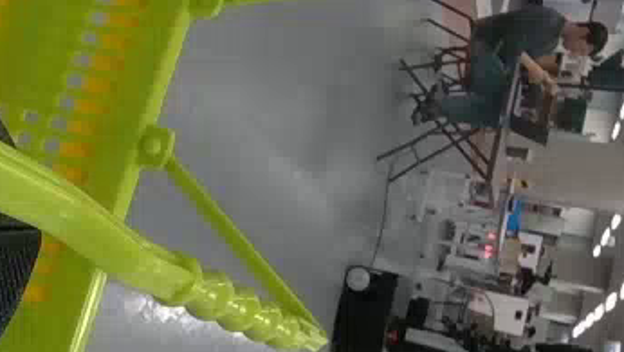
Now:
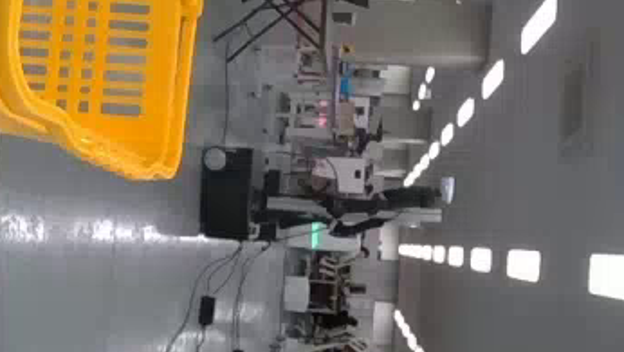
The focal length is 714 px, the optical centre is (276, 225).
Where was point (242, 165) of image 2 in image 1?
[385, 290]
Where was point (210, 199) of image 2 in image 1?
[346, 319]
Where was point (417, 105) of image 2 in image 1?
[598, 252]
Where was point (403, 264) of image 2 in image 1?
out of view
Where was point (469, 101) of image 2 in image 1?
out of view
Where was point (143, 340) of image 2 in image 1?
out of view
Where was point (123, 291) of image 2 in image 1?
out of view
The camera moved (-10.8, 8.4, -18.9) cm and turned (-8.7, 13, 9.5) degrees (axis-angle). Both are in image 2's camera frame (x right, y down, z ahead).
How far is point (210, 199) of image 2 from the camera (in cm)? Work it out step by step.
Match in image 1: (346, 319)
Lens distortion: small
Without the rotation = (346, 319) rotated by (8.7, -13, -9.5) degrees = (189, 211)
Disparity in x = 189 - 210 = -21 px
Pixels from centre = 189 - 276 = -87 px
Depth = (focal length * move right - pixels from centre * move ahead) / disparity = (714 * (-10.8) - (-87) * (-18.9)) / (-21) = (-7711.2 - 1644.3) / (-21) = -9355.5 / (-21) = 445.5 cm
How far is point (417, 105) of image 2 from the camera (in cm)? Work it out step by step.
Match in image 1: (598, 252)
Lens distortion: small
Without the rotation = (598, 252) rotated by (8.7, -13, -9.5) degrees = (412, 108)
Disparity in x = 412 - 417 = -5 px, too small to triangulate
Estimated depth ~ 799.8 cm
